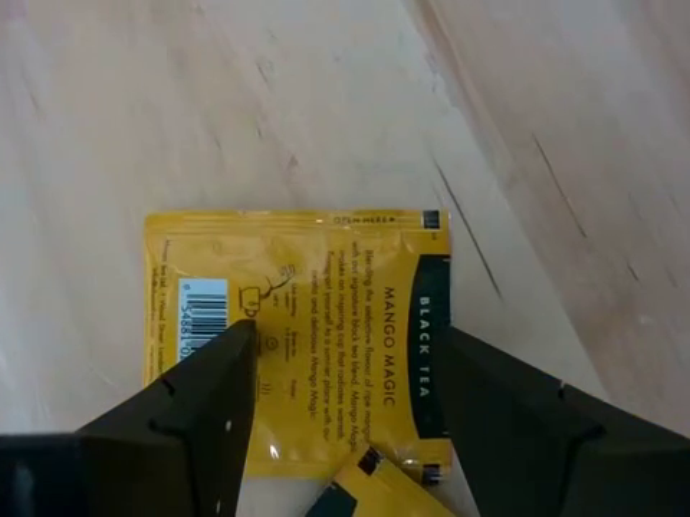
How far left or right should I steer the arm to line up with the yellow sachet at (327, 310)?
0.6 centimeters to the left
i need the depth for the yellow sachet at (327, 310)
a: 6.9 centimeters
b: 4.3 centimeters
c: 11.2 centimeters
c
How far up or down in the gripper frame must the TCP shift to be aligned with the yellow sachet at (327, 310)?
0.6 centimeters up
